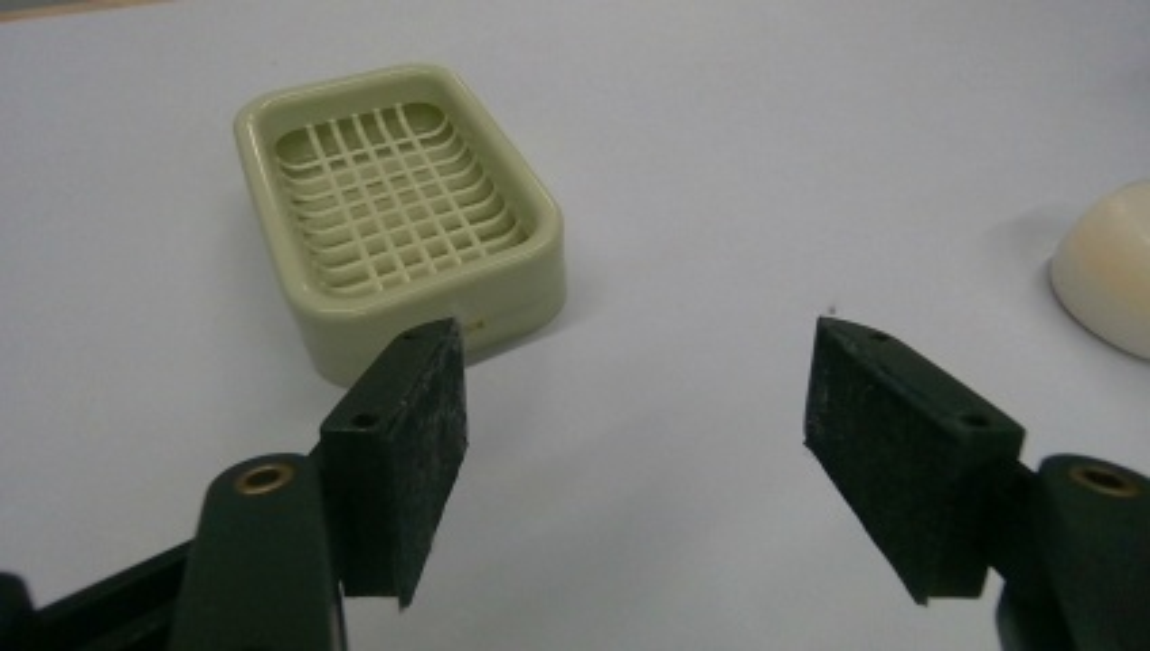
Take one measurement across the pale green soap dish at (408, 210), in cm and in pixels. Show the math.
Actual size ~ 8.3 cm
Edges: (273, 253), (529, 173)
Size in the image = sqrt((529 - 273)**2 + (253 - 173)**2) = 268 px
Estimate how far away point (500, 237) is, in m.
0.20
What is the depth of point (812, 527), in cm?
15.9
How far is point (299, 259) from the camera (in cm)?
16.9
